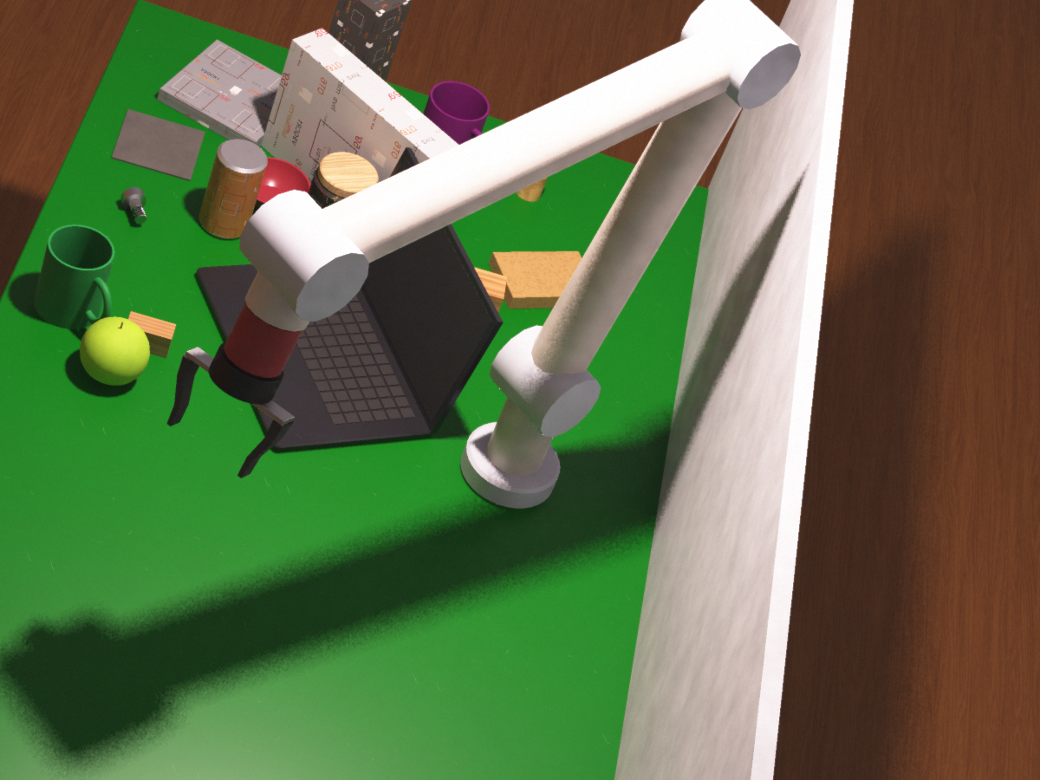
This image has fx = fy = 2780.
[INFO] distance from camera to the can located at (232, 188): 11.7 ft
[INFO] distance from camera to the mug located at (74, 277): 11.0 ft
[INFO] distance from camera to the laptop located at (377, 345): 11.6 ft
[INFO] distance from camera to the spot at pixel (886, 583): 15.0 ft
[INFO] distance from camera to the box located at (535, 276): 12.2 ft
[INFO] distance from camera to the spot at pixel (757, 711): 8.2 ft
[INFO] the spot at pixel (145, 370) depth (from camera): 11.2 ft
